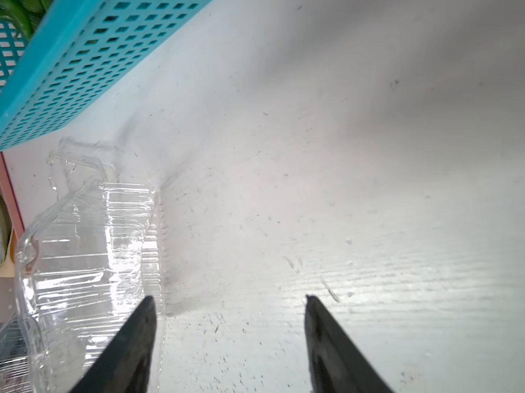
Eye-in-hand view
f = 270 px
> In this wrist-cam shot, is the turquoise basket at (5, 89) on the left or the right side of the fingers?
left
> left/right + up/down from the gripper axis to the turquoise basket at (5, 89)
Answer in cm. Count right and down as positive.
(-13.0, -5.2)
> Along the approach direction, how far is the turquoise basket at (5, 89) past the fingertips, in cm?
9.0
